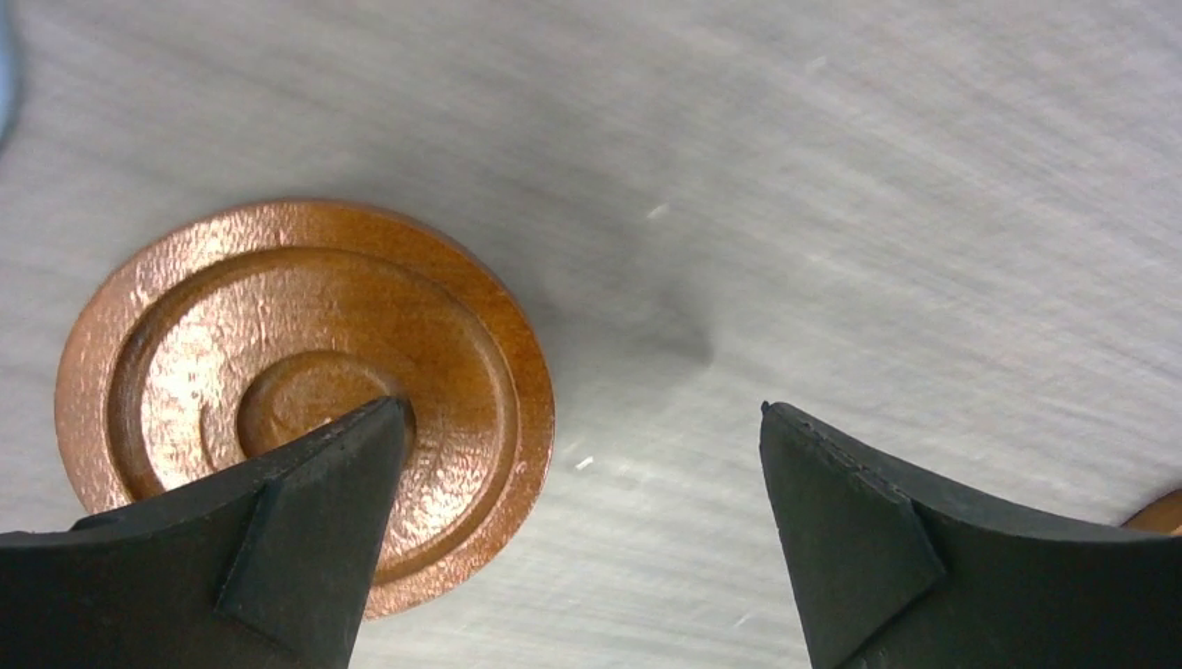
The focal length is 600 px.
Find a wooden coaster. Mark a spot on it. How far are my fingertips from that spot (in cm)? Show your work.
Where the fingertips would meet: pixel (580, 410), depth: about 14.9 cm
Wooden coaster: pixel (301, 307), depth: about 13.8 cm
Forward = object depth - fingertip depth = 13.8 - 14.9 = -1.1 cm
Right of the fingertips: about -6.4 cm
Down from the fingertips: about -2.5 cm
Distance = sqrt(forward^2 + right^2 + down^2) = sqrt((-1.1)^2 + (-6.4)^2 + (-2.5)^2) = 7.0 cm
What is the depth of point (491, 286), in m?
0.145
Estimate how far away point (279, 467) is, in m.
0.097
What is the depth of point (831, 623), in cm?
10.6
